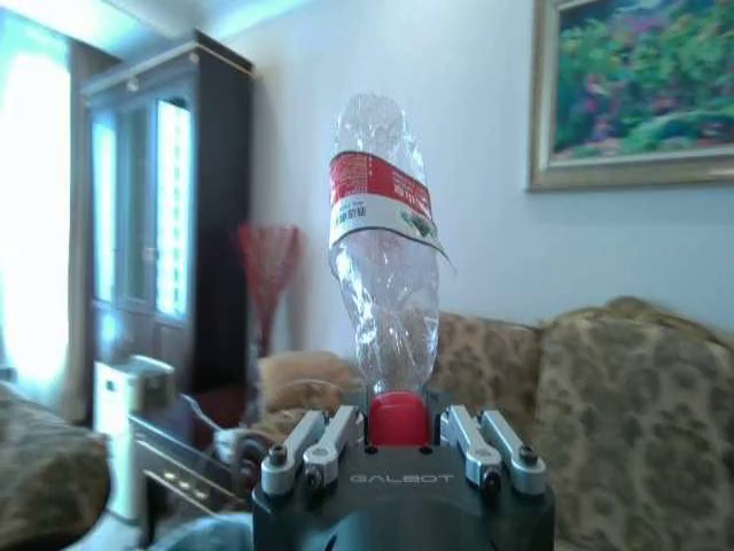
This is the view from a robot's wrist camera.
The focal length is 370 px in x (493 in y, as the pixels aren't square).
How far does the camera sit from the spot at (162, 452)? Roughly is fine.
Approx. 1.6 meters.

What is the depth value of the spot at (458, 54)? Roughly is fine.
Approx. 1.8 meters.

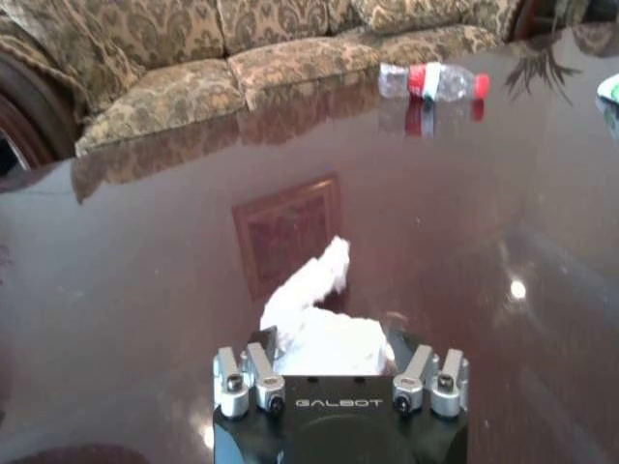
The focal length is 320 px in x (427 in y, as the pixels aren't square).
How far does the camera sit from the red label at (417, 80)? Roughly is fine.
Approx. 0.6 meters.

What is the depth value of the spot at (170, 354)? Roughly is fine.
Approx. 0.3 meters.

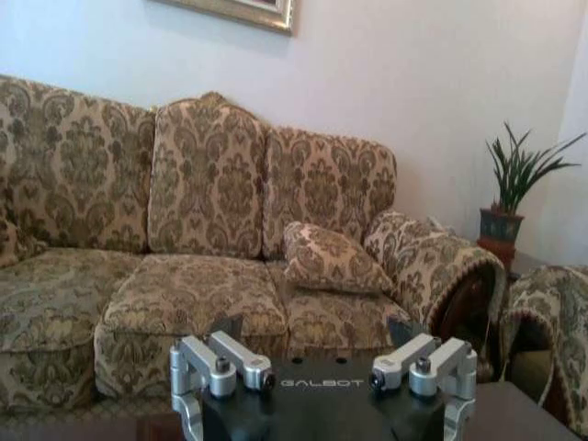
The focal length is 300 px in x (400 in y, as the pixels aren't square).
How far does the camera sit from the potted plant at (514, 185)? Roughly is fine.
Approx. 1.9 meters.

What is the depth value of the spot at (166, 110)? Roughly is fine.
Approx. 1.4 meters.

